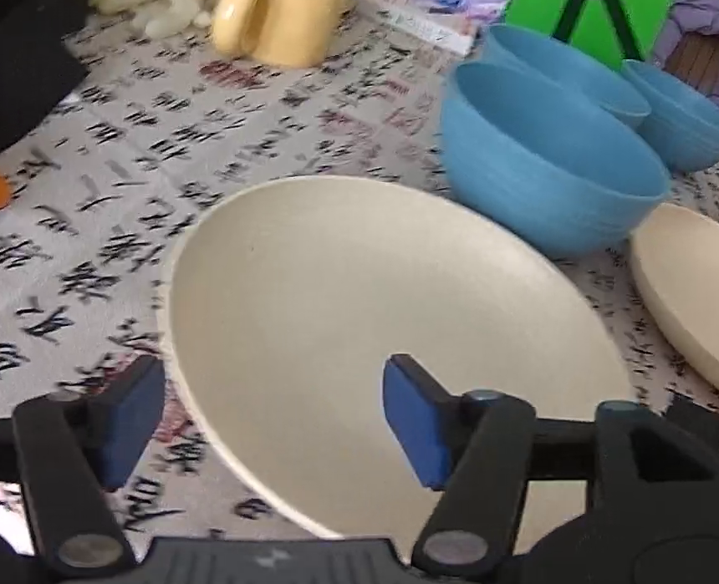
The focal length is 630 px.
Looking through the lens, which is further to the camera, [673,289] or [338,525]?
[673,289]

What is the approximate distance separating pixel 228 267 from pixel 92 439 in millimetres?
163

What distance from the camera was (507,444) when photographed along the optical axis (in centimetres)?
8.8

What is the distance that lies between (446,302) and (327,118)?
0.18 meters

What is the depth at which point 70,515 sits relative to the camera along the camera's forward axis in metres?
0.06

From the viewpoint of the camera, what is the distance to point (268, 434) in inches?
7.97

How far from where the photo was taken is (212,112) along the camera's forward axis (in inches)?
14.63

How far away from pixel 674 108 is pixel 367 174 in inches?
13.59

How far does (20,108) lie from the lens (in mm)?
295

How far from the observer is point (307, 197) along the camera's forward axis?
290 millimetres

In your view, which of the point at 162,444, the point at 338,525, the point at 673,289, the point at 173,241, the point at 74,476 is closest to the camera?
the point at 74,476

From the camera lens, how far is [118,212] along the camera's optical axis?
0.903 ft

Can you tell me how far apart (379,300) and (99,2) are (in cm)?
34.3

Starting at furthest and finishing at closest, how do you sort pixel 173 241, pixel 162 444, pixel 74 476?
1. pixel 173 241
2. pixel 162 444
3. pixel 74 476

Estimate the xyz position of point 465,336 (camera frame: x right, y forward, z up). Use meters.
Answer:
(0.050, 0.290, -0.021)

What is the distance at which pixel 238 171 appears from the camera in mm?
333

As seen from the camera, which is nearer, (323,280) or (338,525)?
(338,525)

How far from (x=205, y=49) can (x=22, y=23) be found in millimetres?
156

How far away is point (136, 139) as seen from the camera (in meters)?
0.32

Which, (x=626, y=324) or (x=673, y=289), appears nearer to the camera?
(x=626, y=324)

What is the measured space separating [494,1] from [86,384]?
0.67 m

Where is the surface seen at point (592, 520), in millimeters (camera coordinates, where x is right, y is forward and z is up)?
(28, 67, -27)

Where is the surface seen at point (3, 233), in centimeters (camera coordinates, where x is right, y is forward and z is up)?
(-15.4, 24.0, 2.3)
